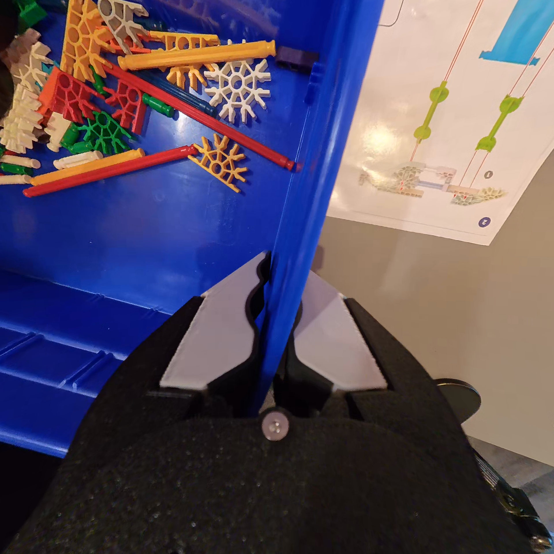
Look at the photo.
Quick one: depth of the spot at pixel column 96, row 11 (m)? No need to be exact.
0.12m or so.
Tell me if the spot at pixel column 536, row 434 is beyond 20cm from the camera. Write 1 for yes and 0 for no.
1
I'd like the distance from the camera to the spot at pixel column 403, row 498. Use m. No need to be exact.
0.04m.
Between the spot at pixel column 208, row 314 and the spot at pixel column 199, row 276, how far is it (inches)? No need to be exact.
Roughly 4in.
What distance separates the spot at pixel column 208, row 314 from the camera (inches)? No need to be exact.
3in from the camera.
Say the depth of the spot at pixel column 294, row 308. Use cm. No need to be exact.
It's about 7cm away.
